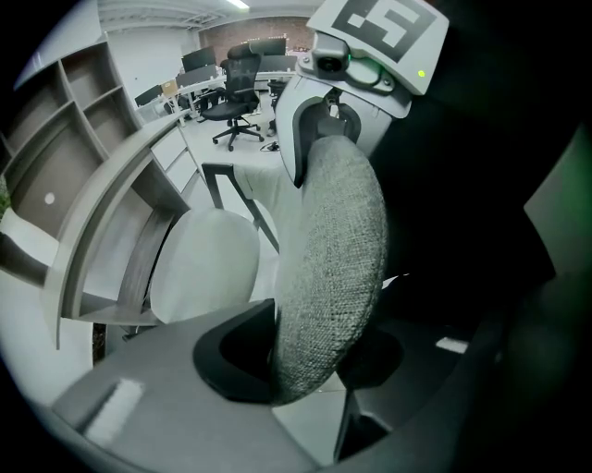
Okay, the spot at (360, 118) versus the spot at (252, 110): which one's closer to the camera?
the spot at (360, 118)

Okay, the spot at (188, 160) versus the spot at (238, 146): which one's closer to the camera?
the spot at (188, 160)

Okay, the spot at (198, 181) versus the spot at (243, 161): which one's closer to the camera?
the spot at (198, 181)

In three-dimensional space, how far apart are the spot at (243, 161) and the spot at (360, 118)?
1.585 m

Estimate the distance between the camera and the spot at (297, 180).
0.149 m

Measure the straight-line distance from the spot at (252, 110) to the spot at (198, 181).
1.195 m

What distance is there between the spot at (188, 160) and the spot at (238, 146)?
1.157 m

